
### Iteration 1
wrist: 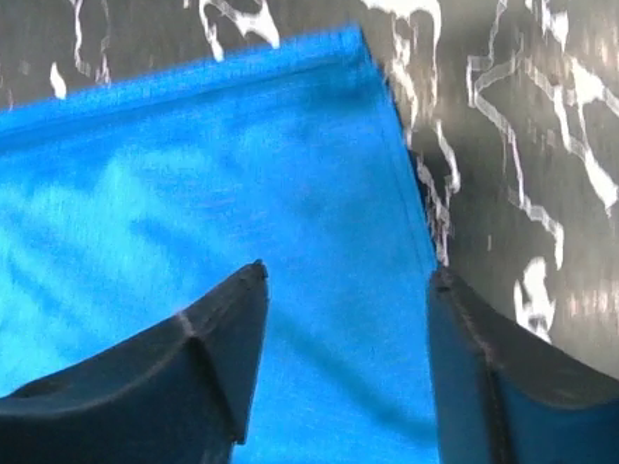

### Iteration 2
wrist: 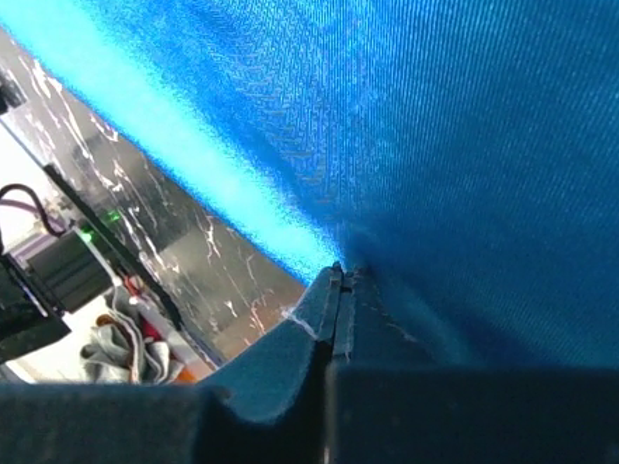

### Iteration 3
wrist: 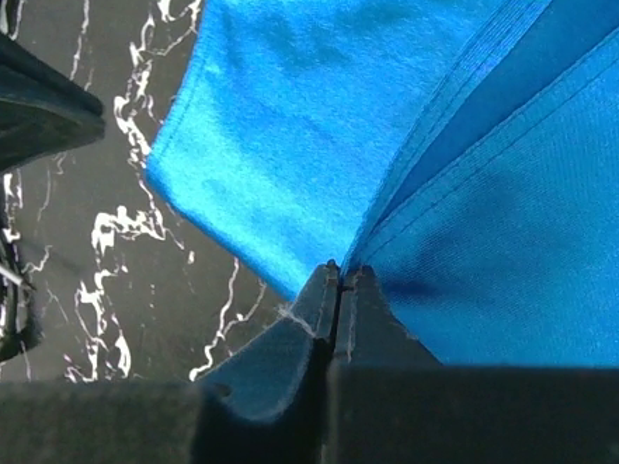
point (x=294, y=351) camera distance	3.6 inches.
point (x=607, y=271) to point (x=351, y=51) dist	4.3 inches.
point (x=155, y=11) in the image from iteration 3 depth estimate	10.3 inches.
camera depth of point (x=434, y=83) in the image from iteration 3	7.5 inches.
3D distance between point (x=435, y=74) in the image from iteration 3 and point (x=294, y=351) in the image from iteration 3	5.0 inches.
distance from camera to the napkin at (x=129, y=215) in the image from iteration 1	9.3 inches.
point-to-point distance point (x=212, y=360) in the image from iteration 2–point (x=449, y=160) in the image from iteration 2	17.4 inches.
